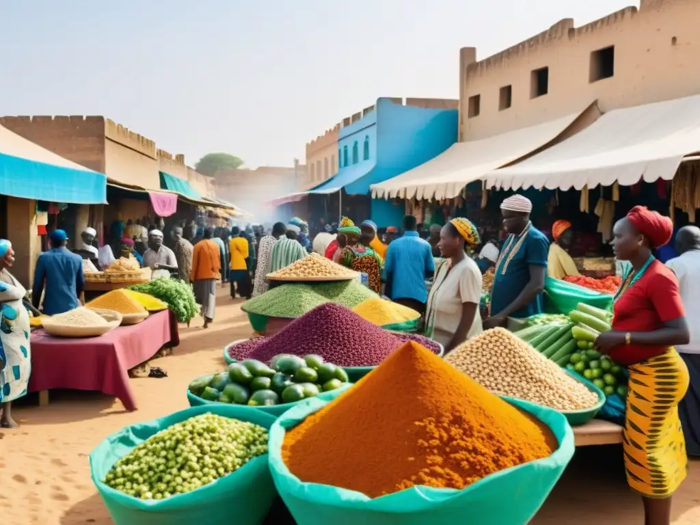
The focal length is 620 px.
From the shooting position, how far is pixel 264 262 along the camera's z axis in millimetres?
8375

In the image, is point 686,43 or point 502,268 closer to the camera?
point 502,268

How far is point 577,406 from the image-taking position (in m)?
2.77

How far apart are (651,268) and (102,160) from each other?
43.1ft

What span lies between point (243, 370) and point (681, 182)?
6855 mm

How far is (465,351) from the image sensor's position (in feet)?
9.84

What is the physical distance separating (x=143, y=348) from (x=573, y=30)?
1045 cm

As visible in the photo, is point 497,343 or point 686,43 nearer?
point 497,343

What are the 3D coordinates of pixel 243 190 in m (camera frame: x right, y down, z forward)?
(-8.89, -5.99, 51.25)

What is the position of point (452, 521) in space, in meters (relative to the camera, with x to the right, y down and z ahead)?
(0.28, 0.70, 1.67)

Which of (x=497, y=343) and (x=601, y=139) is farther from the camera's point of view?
(x=601, y=139)

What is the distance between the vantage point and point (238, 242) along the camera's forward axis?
11.6 meters

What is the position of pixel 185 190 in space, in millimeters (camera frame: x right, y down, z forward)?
(-5502, -2414, 20641)

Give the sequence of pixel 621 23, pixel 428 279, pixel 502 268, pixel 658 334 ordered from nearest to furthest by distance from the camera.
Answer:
pixel 658 334 → pixel 502 268 → pixel 428 279 → pixel 621 23

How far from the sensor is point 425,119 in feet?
58.1

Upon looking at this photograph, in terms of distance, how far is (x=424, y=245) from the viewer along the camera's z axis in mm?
6164

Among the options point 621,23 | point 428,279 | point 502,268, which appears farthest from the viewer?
point 621,23

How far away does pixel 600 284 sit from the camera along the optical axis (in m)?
6.24

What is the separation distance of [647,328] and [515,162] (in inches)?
343

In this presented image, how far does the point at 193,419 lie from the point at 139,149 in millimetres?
15562

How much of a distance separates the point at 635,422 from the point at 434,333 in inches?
54.4

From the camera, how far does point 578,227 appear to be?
1113 cm

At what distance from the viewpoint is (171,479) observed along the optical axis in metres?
1.98
